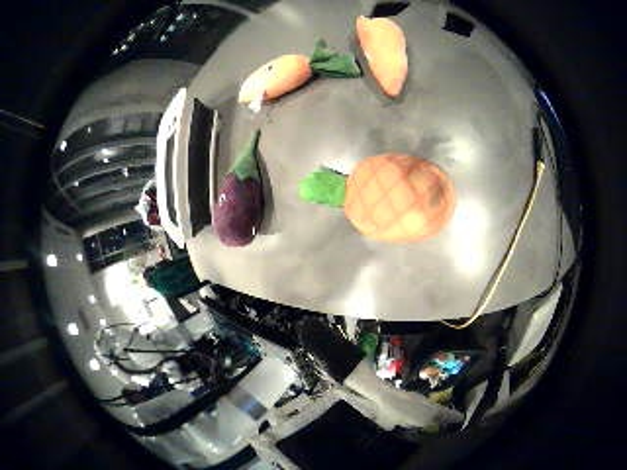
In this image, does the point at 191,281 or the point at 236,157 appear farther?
the point at 191,281

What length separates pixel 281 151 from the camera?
0.740 ft

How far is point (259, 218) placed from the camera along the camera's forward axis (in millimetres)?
250

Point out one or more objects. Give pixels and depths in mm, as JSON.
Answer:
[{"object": "green leaf tuft", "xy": [326, 187], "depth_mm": 161}, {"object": "white rectangular container", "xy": [181, 167], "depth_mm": 215}, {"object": "purple plush eggplant", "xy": [238, 204], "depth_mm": 213}, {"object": "grey table", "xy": [294, 265], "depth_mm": 269}]

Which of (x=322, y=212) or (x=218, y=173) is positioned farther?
(x=218, y=173)

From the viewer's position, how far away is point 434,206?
0.282 ft

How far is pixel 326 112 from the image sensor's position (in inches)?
6.84

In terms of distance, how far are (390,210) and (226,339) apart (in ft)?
2.597

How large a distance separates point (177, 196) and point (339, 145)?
0.308 metres

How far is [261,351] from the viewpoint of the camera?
0.319 metres

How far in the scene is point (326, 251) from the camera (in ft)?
0.752

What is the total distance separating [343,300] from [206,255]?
0.515m

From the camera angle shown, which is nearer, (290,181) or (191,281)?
(290,181)

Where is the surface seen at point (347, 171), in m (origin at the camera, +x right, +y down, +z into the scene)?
(0.049, -0.081, 0.184)

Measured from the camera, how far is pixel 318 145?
0.194 meters

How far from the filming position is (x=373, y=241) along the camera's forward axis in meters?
0.190

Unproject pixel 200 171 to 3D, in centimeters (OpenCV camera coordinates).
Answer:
(-25.7, -14.3, 28.1)

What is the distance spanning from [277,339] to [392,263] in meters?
0.319
